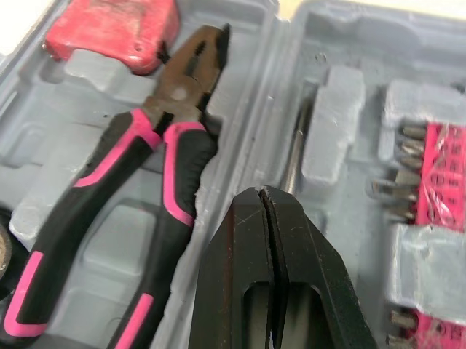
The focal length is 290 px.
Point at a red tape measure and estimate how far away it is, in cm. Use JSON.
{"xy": [113, 33], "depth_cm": 13.9}
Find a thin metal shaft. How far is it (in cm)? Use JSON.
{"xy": [295, 155], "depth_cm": 12.3}
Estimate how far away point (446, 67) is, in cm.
14.7
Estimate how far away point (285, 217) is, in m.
0.072
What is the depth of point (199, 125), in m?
0.123
